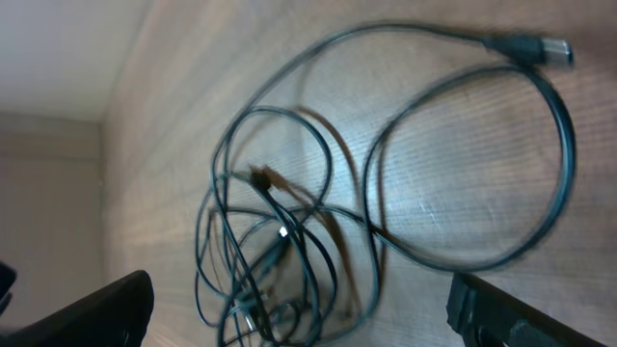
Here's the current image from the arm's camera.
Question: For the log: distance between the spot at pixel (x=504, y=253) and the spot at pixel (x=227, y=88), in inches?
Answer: Around 10.4 inches.

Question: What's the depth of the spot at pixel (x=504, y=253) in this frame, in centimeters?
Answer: Around 12.2 centimeters.

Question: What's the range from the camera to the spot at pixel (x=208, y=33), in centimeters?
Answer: Around 33.5 centimeters.

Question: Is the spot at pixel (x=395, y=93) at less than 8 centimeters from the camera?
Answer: No.

